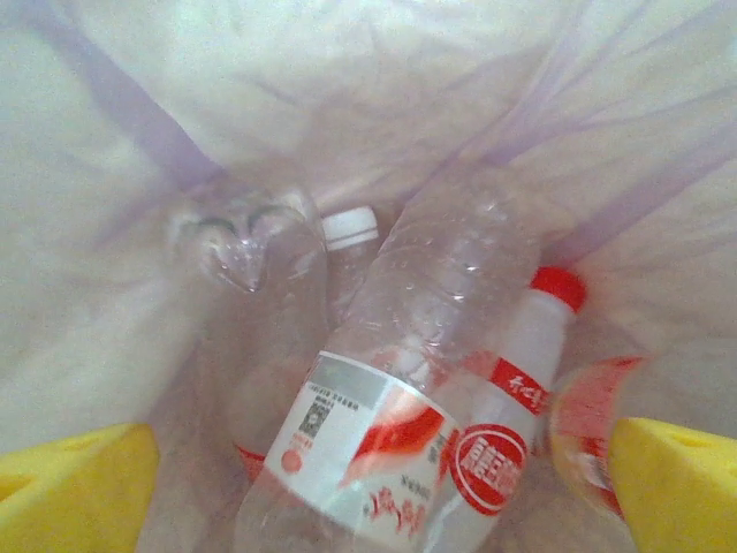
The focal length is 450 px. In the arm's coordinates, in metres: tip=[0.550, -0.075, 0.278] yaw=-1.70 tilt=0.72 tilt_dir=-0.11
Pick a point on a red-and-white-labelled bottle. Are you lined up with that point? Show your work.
Red-and-white-labelled bottle: pixel (380, 442)
Where the gripper would land, going straight down: (383, 431)
Offset right in the image ≈ -0.002 m
Offset up in the image ≈ -0.003 m
Image right, in the arm's axes = (cos(yaw), sin(yaw)) = (cos(-1.70), sin(-1.70)) = (-0.129, -0.992)
Image up, in the arm's axes = (-sin(yaw), cos(yaw)) = (0.992, -0.129)
Move = offset right × image right + offset up × image up = -0.002 × (-0.129, -0.992) + (-0.003) × (0.992, -0.129) = (-0.003, 0.002) m
New position = tip + move = (0.550, -0.075) + (-0.003, 0.002) = (0.547, -0.073) m
Length of the move = √((-0.003)² + 0.002²) = 0.004 m
Lined up (within 0.02 m)? 0.004 < 0.02, so yes
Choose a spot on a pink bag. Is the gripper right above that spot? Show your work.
Pink bag: pixel (347, 93)
Where the gripper would land, going straight down: (383, 431)
Offset right in the image ≈ -0.012 m
Offset up in the image ≈ 0.118 m
Image right, in the arm's axes = (cos(yaw), sin(yaw)) = (cos(-1.70), sin(-1.70)) = (-0.129, -0.992)
Image up, in the arm's axes = (-sin(yaw), cos(yaw)) = (0.992, -0.129)
Move = offset right × image right + offset up × image up = -0.012 × (-0.129, -0.992) + 0.118 × (0.992, -0.129) = (0.119, -0.003) m
New position = tip + move = (0.550, -0.075) + (0.119, -0.003) = (0.669, -0.078) m
Length of the move = √(0.119² + (-0.003)²) = 0.119 m
Lined up (within 0.02 m)? 0.119 ≥ 0.02, so no
